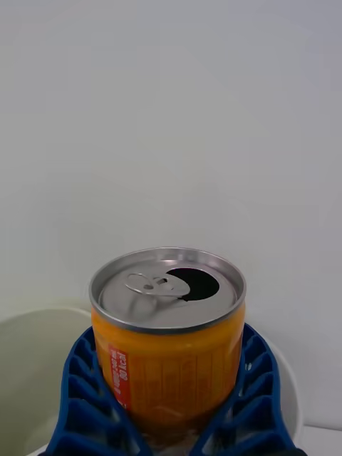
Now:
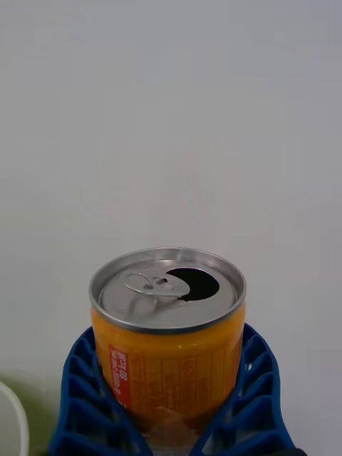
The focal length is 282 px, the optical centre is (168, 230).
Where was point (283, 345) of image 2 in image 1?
[285, 281]
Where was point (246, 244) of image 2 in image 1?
[255, 208]
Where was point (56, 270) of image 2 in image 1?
[127, 231]
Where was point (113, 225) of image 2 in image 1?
[166, 198]
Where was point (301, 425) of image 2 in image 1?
[303, 347]
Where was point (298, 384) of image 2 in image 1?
[298, 312]
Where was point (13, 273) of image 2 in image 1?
[98, 234]
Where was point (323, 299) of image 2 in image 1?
[311, 246]
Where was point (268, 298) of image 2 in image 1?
[272, 246]
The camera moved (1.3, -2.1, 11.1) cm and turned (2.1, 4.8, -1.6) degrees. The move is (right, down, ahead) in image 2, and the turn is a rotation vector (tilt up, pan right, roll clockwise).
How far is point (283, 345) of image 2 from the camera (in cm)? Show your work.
In image 1: (285, 281)
Lens distortion: small
Corrected for the turn = (285, 281) rotated by (-2.1, -4.8, 1.6) degrees = (257, 293)
Disparity in y = 293 - 345 = -52 px
Pixels from centre = 293 - 230 = 63 px
Depth = (focal length * move down - pixels from centre * move ahead) / disparity = (282 * (-2.1) - 63 * 11.1) / (-52) = (-592.2 - 699.3) / (-52) = -1291.5 / (-52) = 24.8 cm
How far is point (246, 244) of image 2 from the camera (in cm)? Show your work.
In image 1: (255, 208)
Lens distortion: small
Corrected for the turn = (255, 208) rotated by (-2.1, -4.8, 1.6) degrees = (230, 221)
Disparity in y = 221 - 244 = -23 px
Pixels from centre = 221 - 230 = -9 px
Depth = (focal length * move down - pixels from centre * move ahead) / disparity = (282 * (-2.1) - (-9) * 11.1) / (-23) = (-592.2 - (-99.9)) / (-23) = -492.3 / (-23) = 21.4 cm
